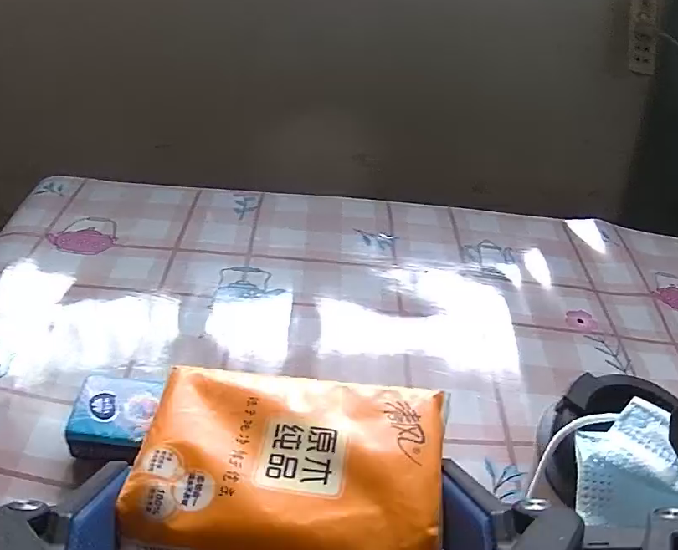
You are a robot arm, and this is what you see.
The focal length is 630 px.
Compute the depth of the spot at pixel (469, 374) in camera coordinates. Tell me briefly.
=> The camera is 17.3 inches from the spot at pixel (469, 374).
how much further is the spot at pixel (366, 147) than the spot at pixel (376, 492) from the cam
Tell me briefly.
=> Around 42.1 inches deeper.
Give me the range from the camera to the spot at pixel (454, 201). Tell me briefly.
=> Roughly 50.5 inches.
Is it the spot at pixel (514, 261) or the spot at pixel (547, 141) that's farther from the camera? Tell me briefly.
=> The more distant is the spot at pixel (547, 141).
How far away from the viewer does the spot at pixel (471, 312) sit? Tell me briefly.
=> It's 19.7 inches away.
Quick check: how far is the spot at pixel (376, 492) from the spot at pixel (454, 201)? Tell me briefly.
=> 47.3 inches or so.
